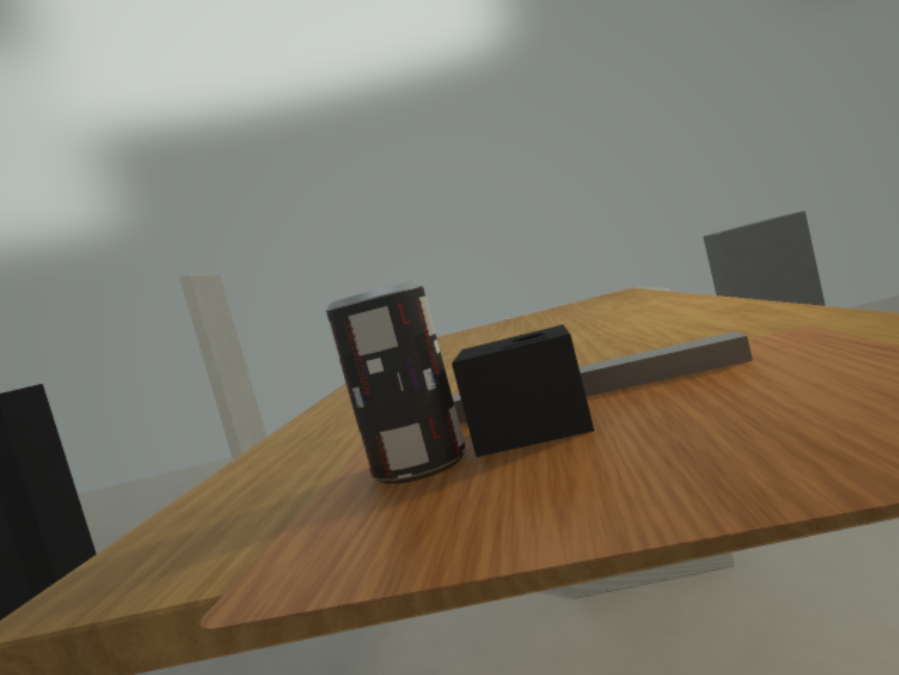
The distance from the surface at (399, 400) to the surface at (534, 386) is 9 cm.
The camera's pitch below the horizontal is 4°.
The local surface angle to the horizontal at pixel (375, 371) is 90°.
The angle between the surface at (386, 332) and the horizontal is 90°.
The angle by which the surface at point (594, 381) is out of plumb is 0°.
